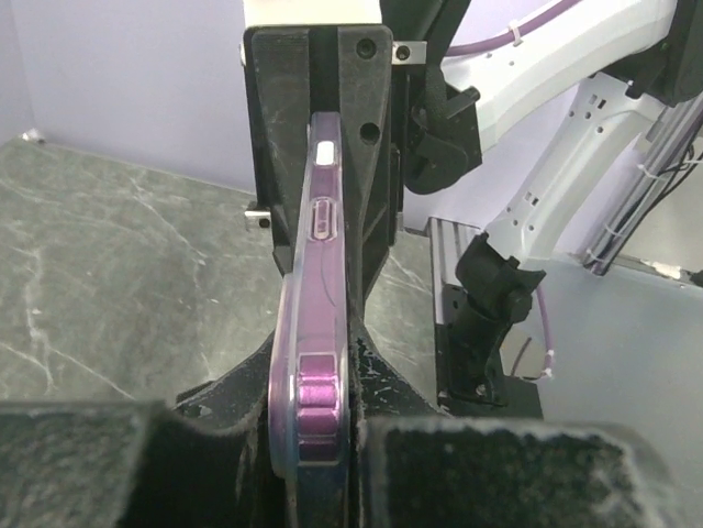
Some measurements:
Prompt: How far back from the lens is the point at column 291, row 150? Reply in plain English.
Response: Approximately 184mm.

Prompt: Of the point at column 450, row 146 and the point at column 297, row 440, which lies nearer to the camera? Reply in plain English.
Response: Closer: the point at column 297, row 440

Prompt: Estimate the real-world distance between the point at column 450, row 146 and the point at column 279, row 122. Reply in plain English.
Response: Best guess: 160mm.

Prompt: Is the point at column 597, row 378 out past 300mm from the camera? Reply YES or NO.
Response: YES

